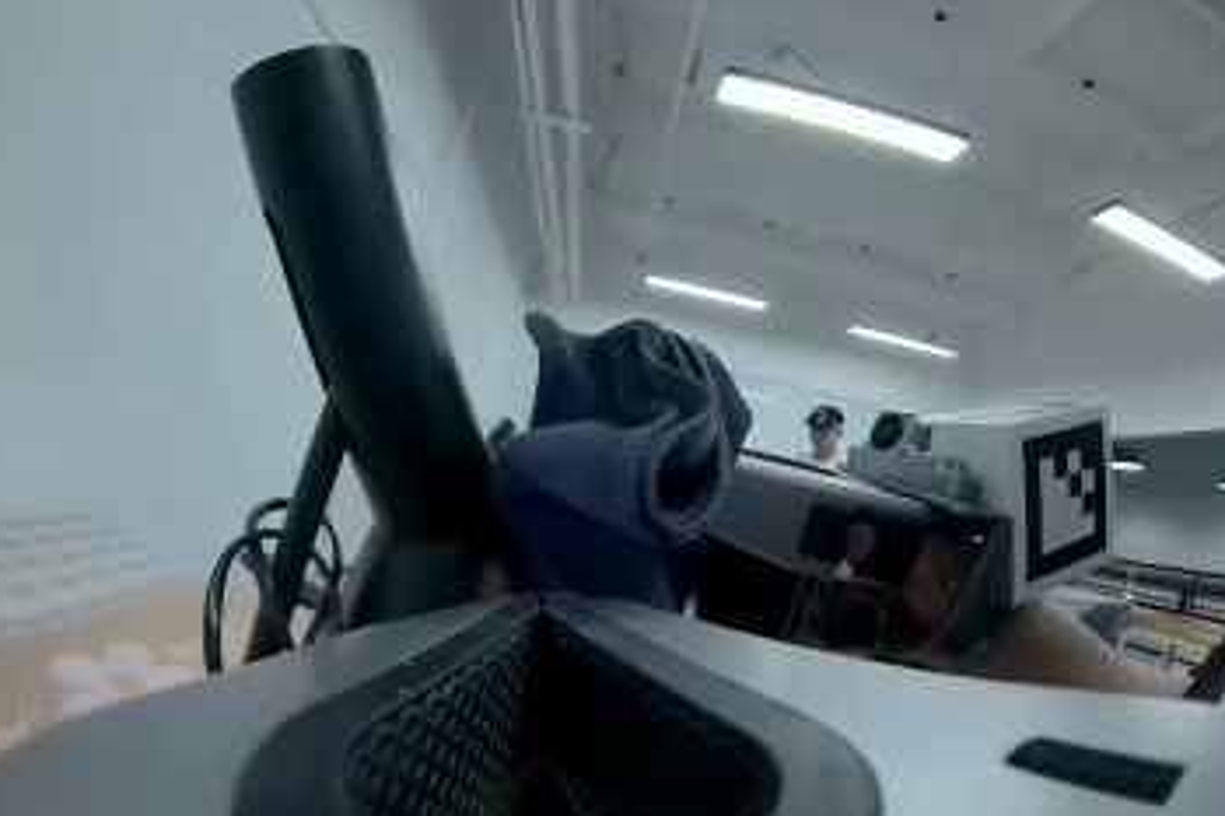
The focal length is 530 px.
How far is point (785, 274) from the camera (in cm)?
533.7
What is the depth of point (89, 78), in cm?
75.0
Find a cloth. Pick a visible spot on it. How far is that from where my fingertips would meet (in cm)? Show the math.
Where the fingertips would meet: pixel (573, 580), depth ≈ 11.0 cm
Cloth: pixel (614, 488), depth ≈ 13.8 cm
Ahead = object depth - fingertip depth = 13.8 - 11.0 = 2.8 cm
Right of the fingertips ≈ 1.3 cm
Down from the fingertips ≈ -1.3 cm
Distance = √(ahead² + right² + down²) = √(2.8² + 1.3² + (-1.3)²) = 3.3 cm
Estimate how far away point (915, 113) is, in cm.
287.9
